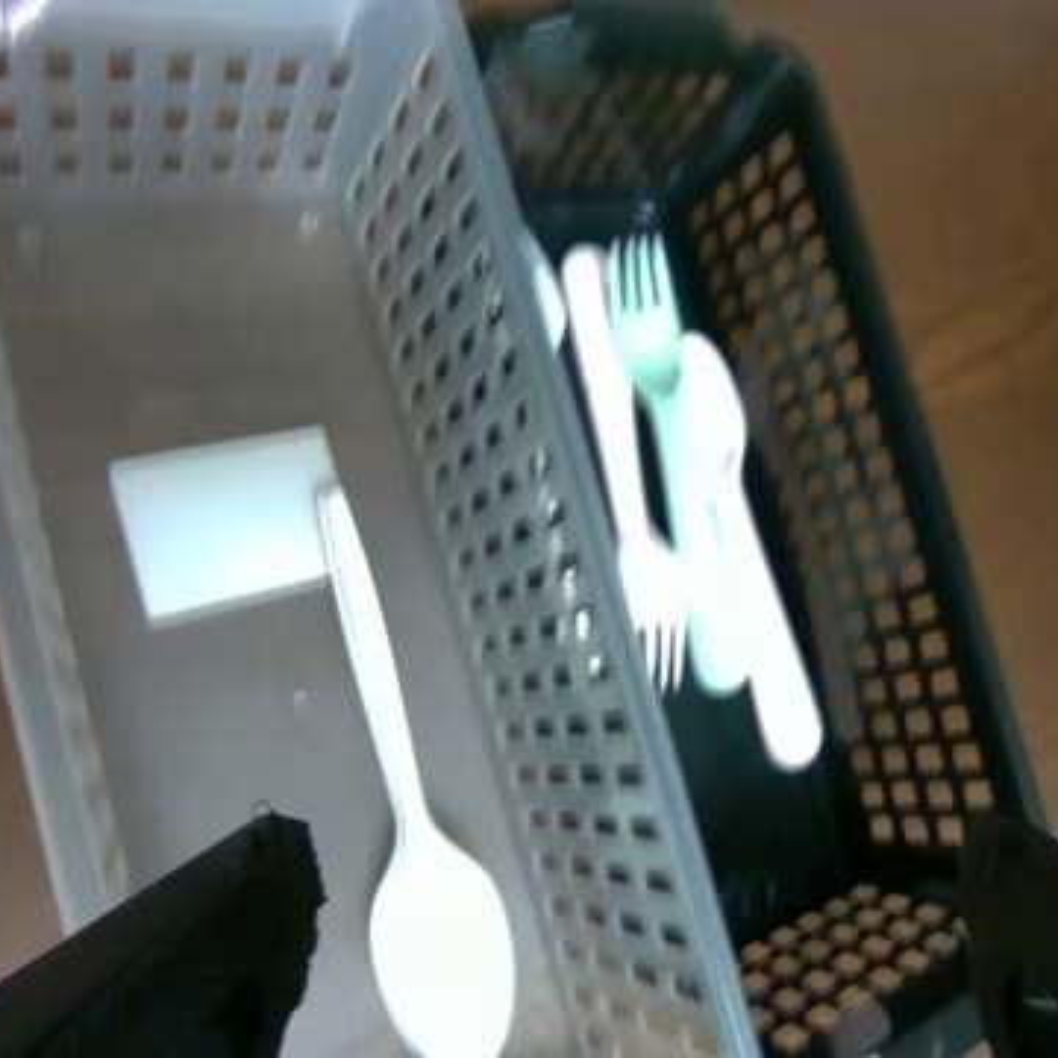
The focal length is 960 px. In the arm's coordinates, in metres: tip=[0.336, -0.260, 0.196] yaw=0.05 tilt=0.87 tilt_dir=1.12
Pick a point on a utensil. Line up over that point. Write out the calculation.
Utensil: at (653, 571)
Spot straight below the gripper: (261, 821)
Gap right in the picture ≈ 0.114 m
Gap up in the picture ≈ 0.081 m
Picture right, in the arm's axes = (cos(yaw), sin(yaw)) = (cos(0.05), sin(0.05)) = (0.999, 0.050)
Picture up, in the arm's axes = (-sin(yaw), cos(yaw)) = (-0.050, 0.999)
Move = gap right × picture right + gap up × picture up = 0.114 × (0.999, 0.050) + 0.081 × (-0.050, 0.999) = (0.110, 0.087) m
Goal = tip + move = (0.336, -0.260) + (0.110, 0.087) = (0.446, -0.173) m
Distance to move = √(0.110² + 0.087²) = 0.140 m
Lined up before the move (within 0.02 m)? 0.140 ≥ 0.02, so no
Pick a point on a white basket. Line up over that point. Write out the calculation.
White basket: at (207, 216)
Spot straight below the gripper: (261, 821)
Gap right in the picture ≈ -0.037 m
Gap up in the picture ≈ 0.176 m
Picture right, in the arm's axes = (cos(yaw), sin(yaw)) = (cos(0.05), sin(0.05)) = (0.999, 0.050)
Picture up, in the arm's axes = (-sin(yaw), cos(yaw)) = (-0.050, 0.999)
Move = gap right × picture right + gap up × picture up = -0.037 × (0.999, 0.050) + 0.176 × (-0.050, 0.999) = (-0.046, 0.174) m
Goal = tip + move = (0.336, -0.260) + (-0.046, 0.174) = (0.290, -0.086) m
Distance to move = √((-0.046)² + 0.174²) = 0.180 m
Lined up before the move (within 0.02 m)? 0.180 ≥ 0.02, so no
